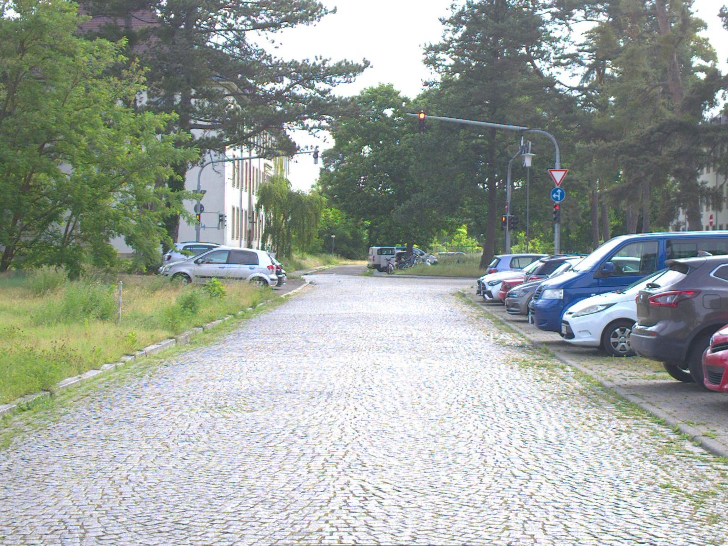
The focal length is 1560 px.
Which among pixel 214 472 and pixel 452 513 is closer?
pixel 452 513

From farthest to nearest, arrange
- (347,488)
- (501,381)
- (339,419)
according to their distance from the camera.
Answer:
(501,381) > (339,419) > (347,488)

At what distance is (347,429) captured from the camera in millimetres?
13483

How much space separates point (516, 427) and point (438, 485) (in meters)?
3.79

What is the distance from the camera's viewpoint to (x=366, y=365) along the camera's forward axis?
20735mm

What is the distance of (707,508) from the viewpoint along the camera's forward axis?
990 cm

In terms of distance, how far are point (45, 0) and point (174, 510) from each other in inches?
1619

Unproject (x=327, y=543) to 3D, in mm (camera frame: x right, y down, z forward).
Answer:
(-190, 1394, 8107)

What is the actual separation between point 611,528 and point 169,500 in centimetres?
274

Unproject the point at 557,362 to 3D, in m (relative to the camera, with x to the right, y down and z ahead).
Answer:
(2.94, 1.35, 23.75)

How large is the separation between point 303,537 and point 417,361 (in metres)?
13.9

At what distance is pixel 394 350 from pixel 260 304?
15620 millimetres

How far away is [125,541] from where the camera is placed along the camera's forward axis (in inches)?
328

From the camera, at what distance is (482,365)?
72.3 feet

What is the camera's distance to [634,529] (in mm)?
8877

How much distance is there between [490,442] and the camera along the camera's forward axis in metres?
12.8

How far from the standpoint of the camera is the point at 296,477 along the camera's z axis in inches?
417

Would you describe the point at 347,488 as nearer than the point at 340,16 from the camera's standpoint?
Yes

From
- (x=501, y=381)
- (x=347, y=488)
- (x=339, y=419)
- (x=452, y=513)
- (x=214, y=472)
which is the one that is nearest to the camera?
(x=452, y=513)

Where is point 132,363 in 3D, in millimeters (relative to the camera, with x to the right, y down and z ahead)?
(-3082, 1196, 20770)

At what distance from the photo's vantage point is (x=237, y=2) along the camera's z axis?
236 feet

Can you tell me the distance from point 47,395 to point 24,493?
225 inches

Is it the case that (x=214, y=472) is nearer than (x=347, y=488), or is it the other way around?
(x=347, y=488)
